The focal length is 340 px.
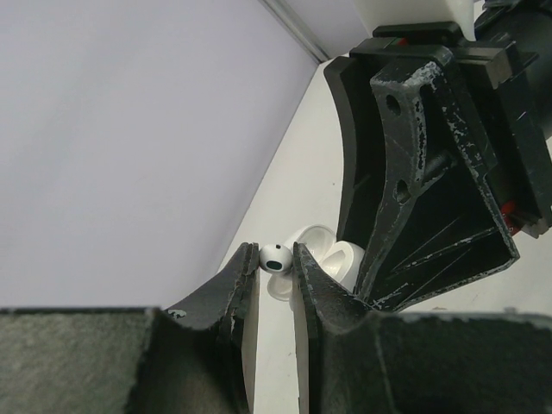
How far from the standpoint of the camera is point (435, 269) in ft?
0.52

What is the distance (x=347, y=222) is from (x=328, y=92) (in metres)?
0.63

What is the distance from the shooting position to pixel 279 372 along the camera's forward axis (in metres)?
0.47

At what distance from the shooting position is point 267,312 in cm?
54.7

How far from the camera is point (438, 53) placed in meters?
0.10

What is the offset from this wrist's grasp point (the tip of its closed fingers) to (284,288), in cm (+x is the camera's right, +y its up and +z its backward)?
(0.4, -2.2, -2.6)

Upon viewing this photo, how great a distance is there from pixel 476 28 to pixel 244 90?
2.195 ft

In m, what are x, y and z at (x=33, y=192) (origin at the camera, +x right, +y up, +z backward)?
(-0.401, 0.029, -0.551)

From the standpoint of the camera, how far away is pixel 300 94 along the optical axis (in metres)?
0.84

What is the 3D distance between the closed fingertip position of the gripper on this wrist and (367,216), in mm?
53

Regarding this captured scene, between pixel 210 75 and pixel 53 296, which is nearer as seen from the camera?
pixel 53 296

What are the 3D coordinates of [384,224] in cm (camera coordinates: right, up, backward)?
(4.5, -0.6, -14.0)

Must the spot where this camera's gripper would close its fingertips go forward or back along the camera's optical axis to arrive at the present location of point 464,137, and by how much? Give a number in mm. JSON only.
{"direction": "back", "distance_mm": 39}

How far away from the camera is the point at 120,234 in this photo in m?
0.63

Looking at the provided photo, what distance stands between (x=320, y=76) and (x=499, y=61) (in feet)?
2.48

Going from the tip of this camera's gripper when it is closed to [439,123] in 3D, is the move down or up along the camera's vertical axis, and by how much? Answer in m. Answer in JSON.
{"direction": "up", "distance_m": 0.047}

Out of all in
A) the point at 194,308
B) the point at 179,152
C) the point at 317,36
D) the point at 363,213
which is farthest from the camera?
the point at 317,36

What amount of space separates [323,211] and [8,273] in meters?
0.52

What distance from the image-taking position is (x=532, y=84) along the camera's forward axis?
4.68 inches

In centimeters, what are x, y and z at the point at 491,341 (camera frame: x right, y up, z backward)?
(2.0, -1.2, -3.2)

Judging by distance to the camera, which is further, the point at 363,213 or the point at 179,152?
the point at 179,152

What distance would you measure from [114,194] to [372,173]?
57.4 cm

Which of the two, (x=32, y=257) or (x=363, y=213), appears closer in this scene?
(x=363, y=213)

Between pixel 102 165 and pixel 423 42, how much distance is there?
610mm

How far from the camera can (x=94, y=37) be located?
0.58 meters

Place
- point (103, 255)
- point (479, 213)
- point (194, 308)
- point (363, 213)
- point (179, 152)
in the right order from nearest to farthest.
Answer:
point (194, 308), point (479, 213), point (363, 213), point (103, 255), point (179, 152)

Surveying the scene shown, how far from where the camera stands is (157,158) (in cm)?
66.0
